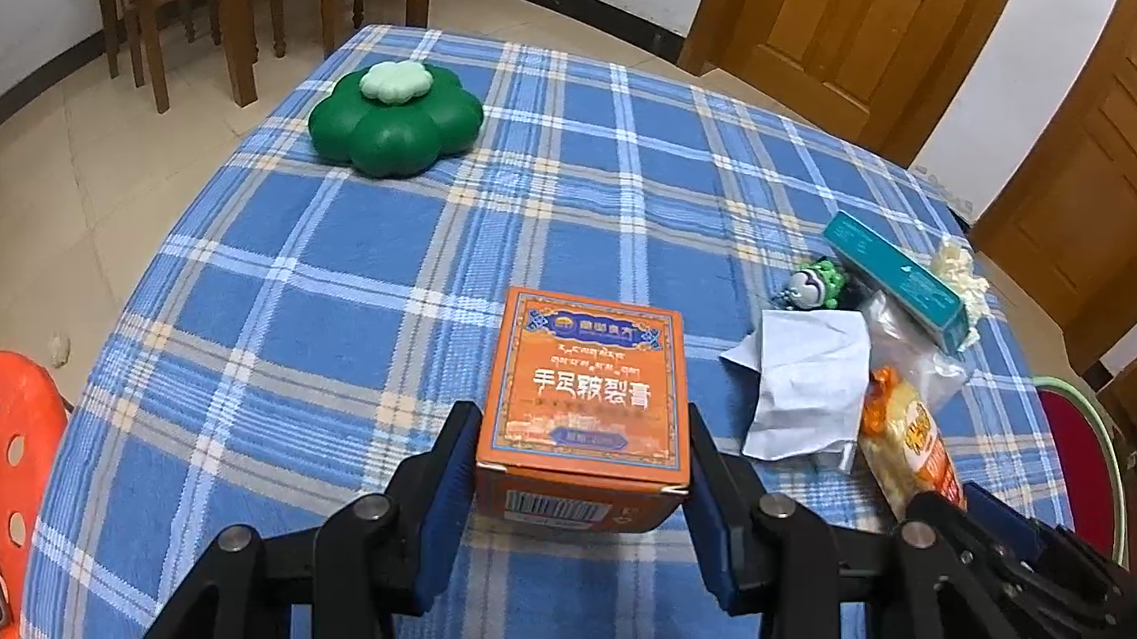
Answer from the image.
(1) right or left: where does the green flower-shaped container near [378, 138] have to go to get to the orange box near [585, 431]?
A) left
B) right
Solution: B
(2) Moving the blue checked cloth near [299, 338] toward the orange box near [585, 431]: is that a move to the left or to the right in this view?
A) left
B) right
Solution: B
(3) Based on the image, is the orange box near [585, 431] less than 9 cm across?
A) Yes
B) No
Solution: A
